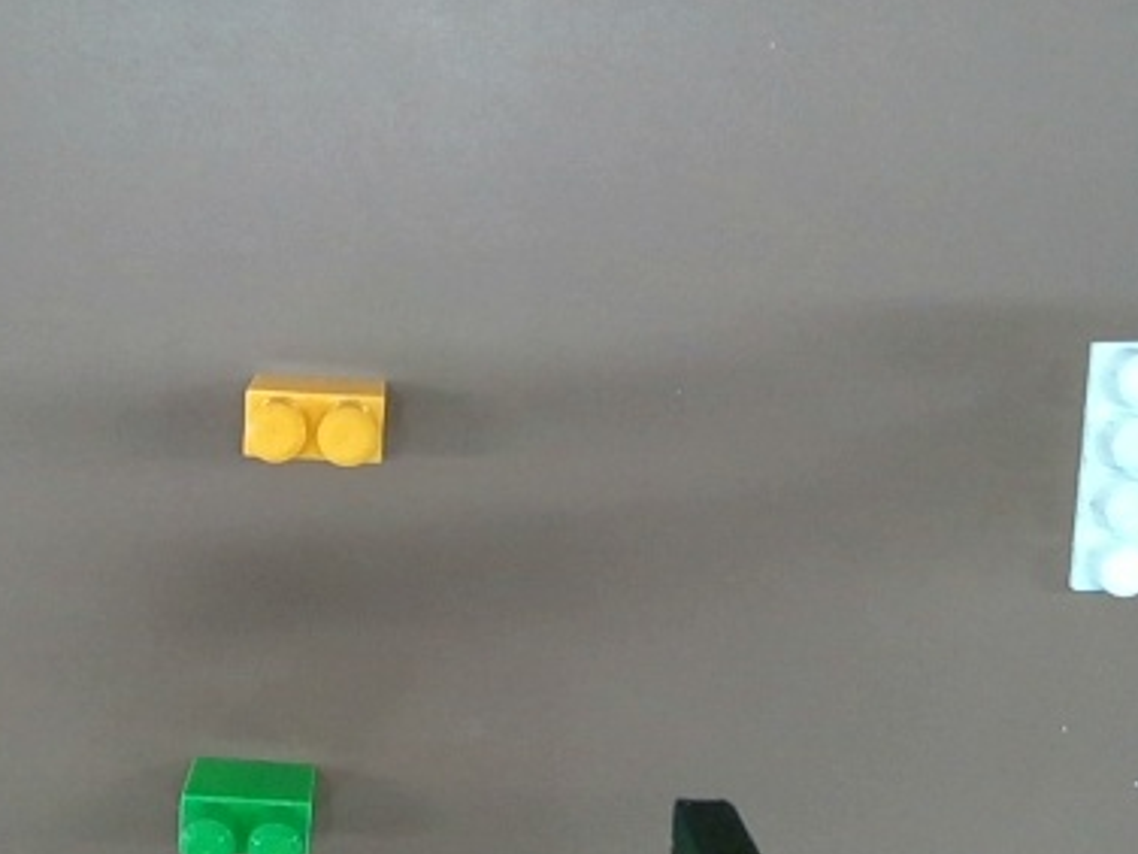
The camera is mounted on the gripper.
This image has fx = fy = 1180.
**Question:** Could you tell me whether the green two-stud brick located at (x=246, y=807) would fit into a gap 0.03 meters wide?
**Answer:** No.

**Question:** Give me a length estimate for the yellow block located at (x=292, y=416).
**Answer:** 0.060 meters.

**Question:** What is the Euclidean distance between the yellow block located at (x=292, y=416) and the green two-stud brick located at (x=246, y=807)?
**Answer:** 0.197 meters.

